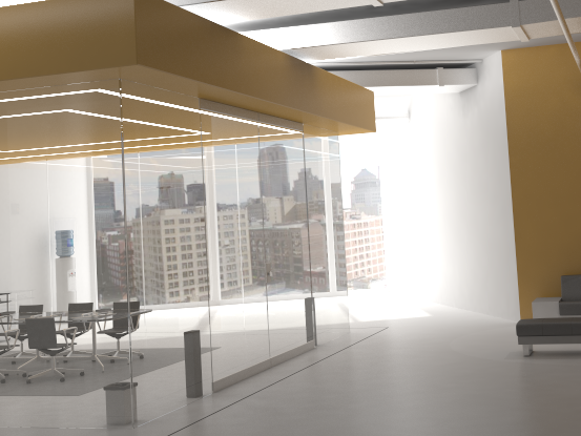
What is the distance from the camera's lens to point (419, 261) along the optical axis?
20470 millimetres

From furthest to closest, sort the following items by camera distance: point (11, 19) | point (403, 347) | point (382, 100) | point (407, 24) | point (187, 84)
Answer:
point (382, 100)
point (403, 347)
point (407, 24)
point (187, 84)
point (11, 19)

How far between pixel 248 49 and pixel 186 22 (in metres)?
1.55

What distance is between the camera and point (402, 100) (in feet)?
68.9

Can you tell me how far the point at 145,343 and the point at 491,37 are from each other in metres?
5.75

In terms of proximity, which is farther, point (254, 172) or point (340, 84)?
point (340, 84)

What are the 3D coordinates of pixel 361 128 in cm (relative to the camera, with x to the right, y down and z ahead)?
(116, -145, 1499)

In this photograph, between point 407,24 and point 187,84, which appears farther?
point 407,24

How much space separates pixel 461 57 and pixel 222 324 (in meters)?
7.31

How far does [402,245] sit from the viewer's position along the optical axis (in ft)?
71.2

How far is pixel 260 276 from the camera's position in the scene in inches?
470

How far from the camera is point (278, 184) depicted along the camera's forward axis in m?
12.7

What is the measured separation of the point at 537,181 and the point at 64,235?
8603mm

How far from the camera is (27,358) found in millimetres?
9294

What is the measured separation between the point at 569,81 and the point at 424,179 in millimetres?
5353

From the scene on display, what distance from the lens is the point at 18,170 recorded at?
9.32 meters

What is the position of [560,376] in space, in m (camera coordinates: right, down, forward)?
(2.92, 1.71, 10.07)

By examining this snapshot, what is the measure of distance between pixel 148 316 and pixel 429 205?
1124 centimetres

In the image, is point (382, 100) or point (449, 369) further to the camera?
point (382, 100)

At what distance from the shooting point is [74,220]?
910cm

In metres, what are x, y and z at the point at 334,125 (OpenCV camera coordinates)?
(0.68, -1.42, 14.27)

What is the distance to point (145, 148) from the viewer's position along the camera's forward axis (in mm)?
9325

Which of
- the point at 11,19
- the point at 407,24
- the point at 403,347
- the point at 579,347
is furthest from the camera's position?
the point at 403,347
